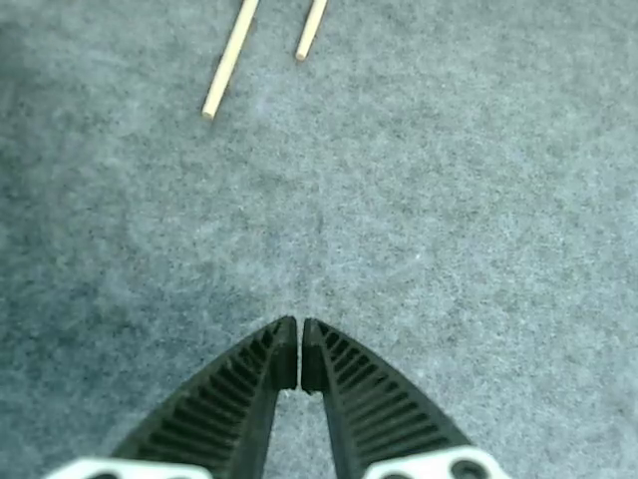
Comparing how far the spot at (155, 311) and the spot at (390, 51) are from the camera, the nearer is the spot at (155, 311).
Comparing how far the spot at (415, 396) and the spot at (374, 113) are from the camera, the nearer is the spot at (415, 396).
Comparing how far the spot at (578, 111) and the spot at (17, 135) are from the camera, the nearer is the spot at (17, 135).
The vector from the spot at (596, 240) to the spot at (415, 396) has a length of 6.4 inches.
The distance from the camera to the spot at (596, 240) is 8.4 inches.
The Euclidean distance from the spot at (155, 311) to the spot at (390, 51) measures 6.8 inches.
